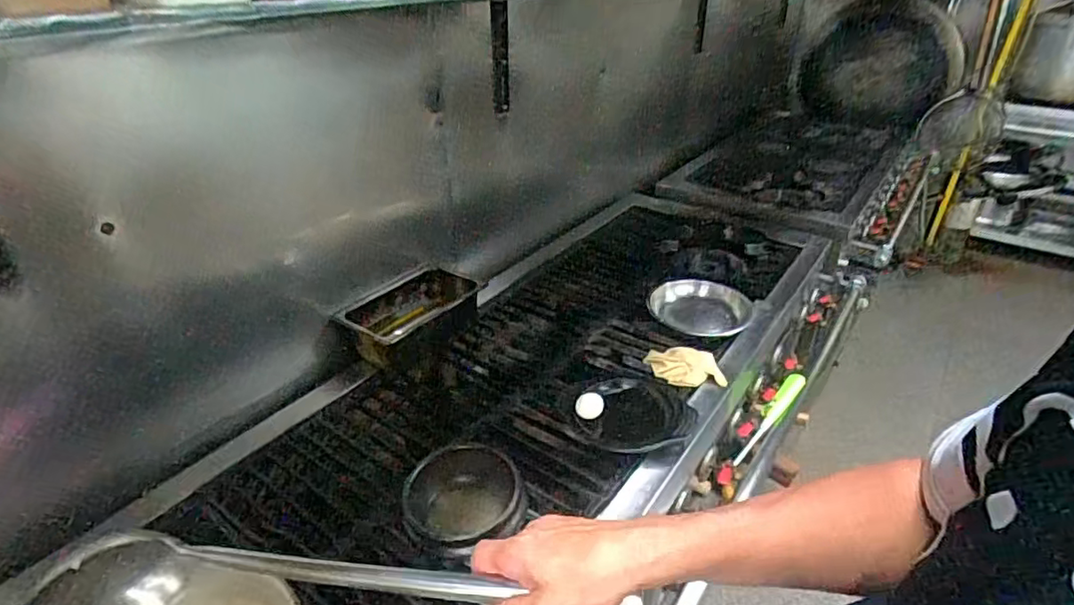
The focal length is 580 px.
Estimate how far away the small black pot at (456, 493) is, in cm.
77.4
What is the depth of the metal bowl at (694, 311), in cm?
120.0
